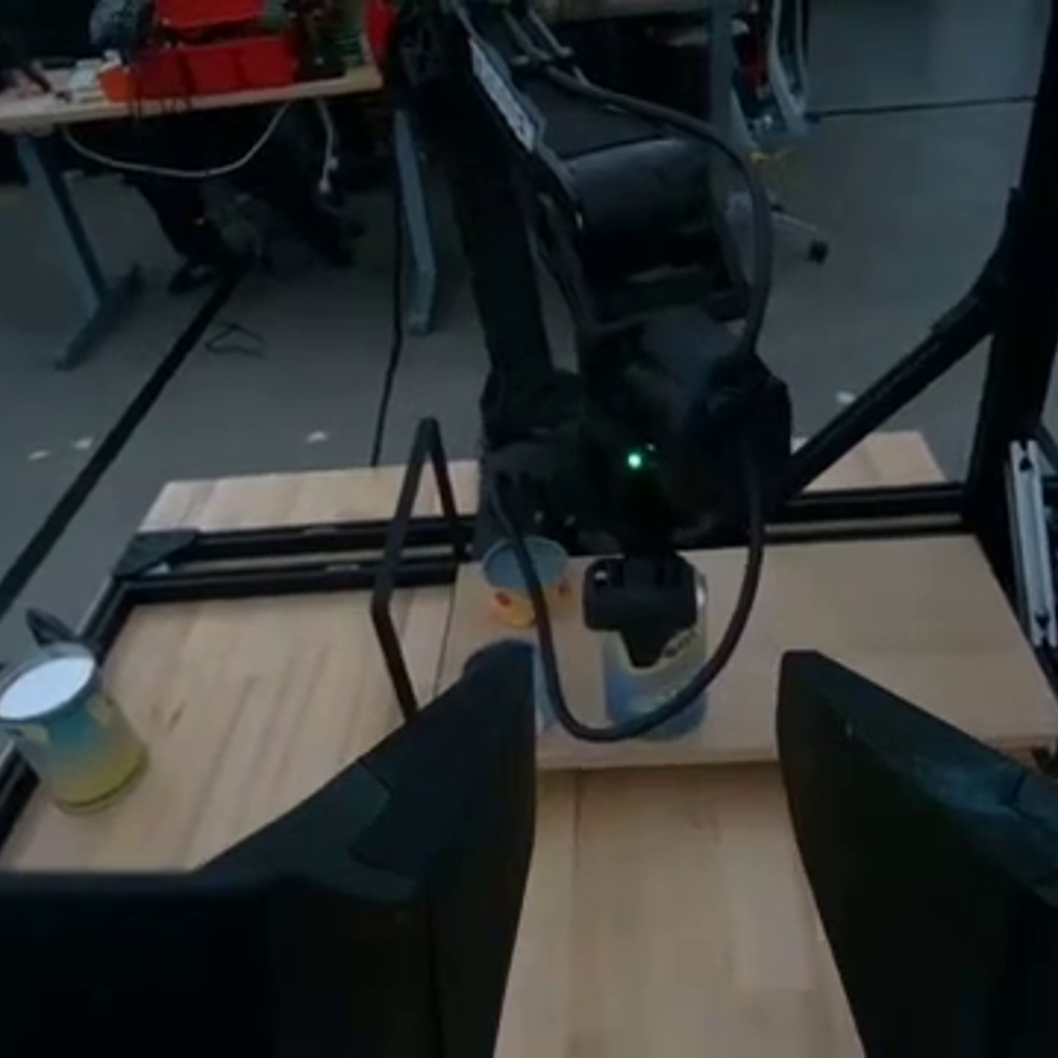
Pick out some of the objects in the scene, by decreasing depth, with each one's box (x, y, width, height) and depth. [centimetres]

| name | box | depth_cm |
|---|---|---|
| red plastic bin | [232, 35, 68, 53] | 270.4 |
| red plastic bin | [132, 47, 62, 53] | 269.9 |
| red plastic bin | [182, 44, 65, 53] | 269.1 |
| wooden board | [497, 764, 364, 294] | 56.2 |

